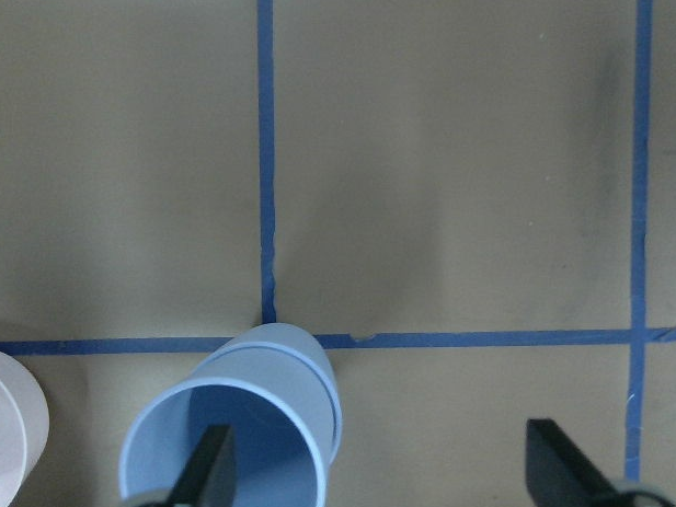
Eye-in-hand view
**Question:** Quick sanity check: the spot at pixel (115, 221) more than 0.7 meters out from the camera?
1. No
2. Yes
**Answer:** 1

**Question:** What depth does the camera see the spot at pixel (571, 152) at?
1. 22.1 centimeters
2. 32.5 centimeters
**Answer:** 2

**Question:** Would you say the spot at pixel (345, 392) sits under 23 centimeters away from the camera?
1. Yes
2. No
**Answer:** 2

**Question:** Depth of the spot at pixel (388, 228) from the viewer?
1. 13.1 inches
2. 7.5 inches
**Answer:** 1

